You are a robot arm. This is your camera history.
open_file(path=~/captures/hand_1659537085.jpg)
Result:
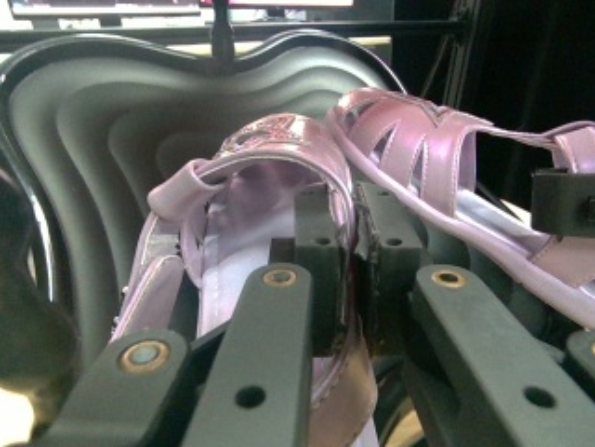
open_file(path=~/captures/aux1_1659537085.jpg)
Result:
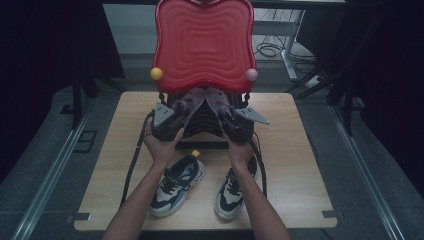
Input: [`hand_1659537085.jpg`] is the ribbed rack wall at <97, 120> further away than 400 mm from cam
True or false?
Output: false
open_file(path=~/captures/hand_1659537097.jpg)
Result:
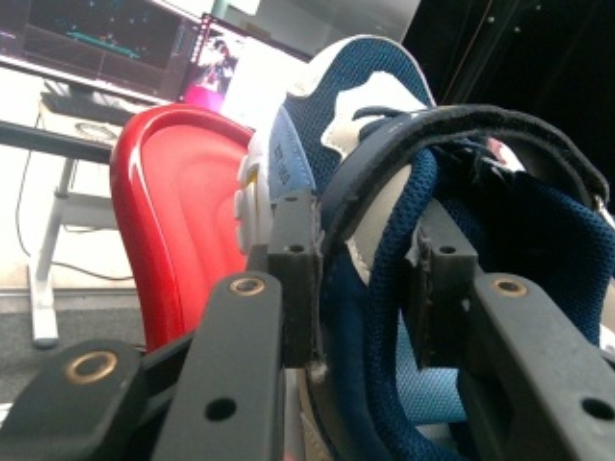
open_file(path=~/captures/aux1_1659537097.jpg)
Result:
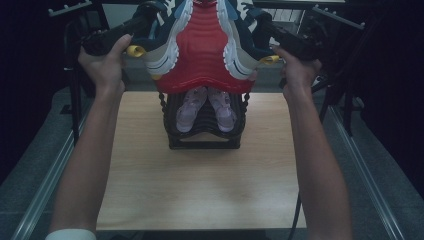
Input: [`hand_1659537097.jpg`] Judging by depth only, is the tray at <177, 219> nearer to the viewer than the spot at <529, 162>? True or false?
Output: false
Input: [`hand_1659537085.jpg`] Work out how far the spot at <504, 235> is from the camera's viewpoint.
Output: about 177 mm
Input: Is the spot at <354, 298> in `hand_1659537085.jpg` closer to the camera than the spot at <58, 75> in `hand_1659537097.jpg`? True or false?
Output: true
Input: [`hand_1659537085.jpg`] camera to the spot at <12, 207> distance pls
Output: about 67 mm
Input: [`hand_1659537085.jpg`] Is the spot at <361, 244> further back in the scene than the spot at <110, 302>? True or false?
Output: false
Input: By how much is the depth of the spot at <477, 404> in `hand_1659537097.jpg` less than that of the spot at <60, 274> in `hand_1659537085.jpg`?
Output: 111 mm
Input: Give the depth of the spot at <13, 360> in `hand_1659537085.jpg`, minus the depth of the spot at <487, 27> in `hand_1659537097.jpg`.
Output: -1293 mm
